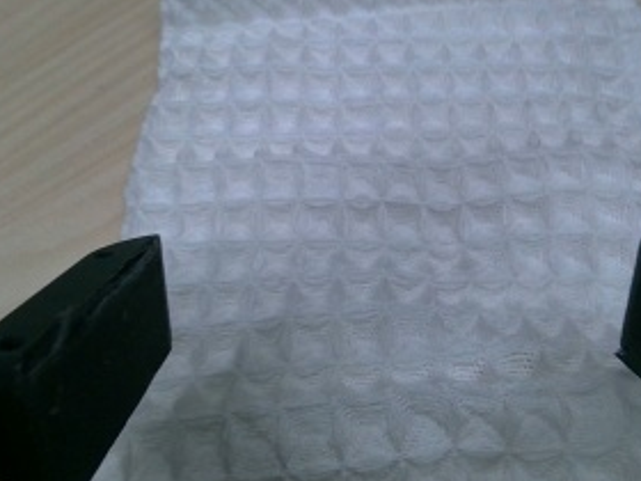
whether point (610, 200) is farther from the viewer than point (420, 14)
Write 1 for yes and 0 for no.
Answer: 0
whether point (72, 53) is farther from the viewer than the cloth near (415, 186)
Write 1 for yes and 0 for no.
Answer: 1
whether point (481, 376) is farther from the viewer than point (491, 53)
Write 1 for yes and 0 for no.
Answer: 0
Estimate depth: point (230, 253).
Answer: 14.0 cm
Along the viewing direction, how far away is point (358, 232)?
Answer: 13.9 cm
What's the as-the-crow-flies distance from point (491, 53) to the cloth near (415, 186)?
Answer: 5.6 cm
